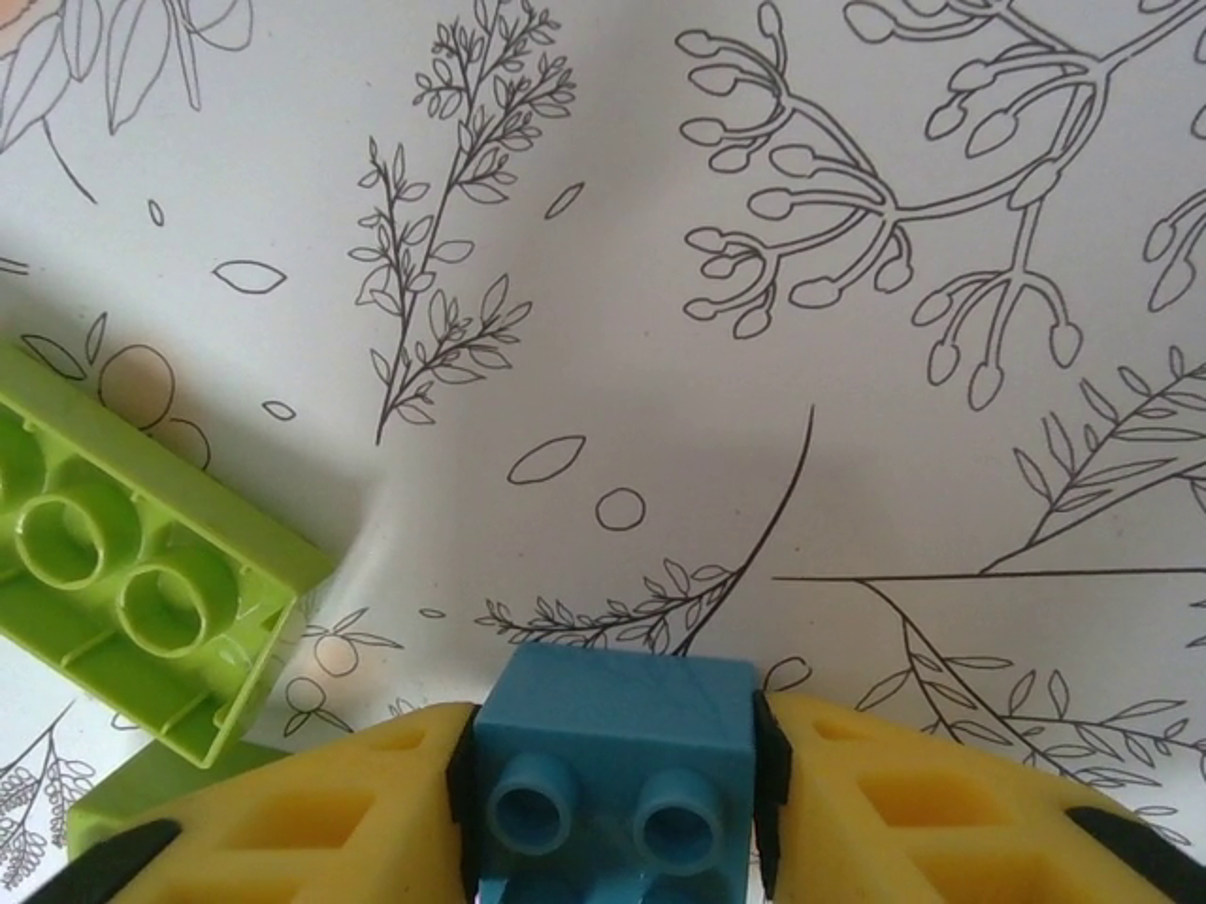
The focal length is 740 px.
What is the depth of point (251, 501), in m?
0.102
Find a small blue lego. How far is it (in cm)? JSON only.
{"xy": [613, 716], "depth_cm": 8.4}
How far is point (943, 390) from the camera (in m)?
0.084
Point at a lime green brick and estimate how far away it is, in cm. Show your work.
Position in the image: (132, 575)
Opposite edges: (38, 656), (174, 455)
Span in the image = √((174 − 38)² + (656 − 455)²) = 243 px
Real span ≈ 3.3 cm
Distance from the camera = focal length × real span / span in the image = 740 × 3.3 / 243 = 10.0 cm
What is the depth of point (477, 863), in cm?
8.6
